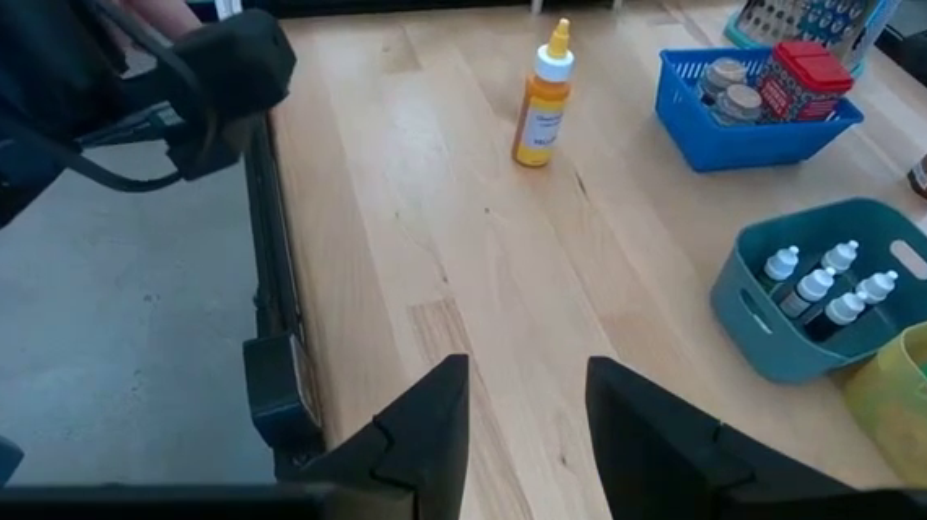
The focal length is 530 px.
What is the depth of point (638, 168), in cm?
46.8
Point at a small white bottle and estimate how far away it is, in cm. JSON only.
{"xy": [809, 291], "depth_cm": 36.5}
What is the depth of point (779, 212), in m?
0.457
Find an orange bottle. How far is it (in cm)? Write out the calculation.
Pixel: (545, 98)
Edges: (525, 86), (567, 98)
Size in the image = sqrt((567 - 525)^2 + (98 - 86)^2) = 44 px
True size ≈ 3.3 cm
Depth = focal length * true size / size in the image = 530 * 3.3 / 44 = 39.8 cm
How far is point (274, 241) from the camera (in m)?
0.375
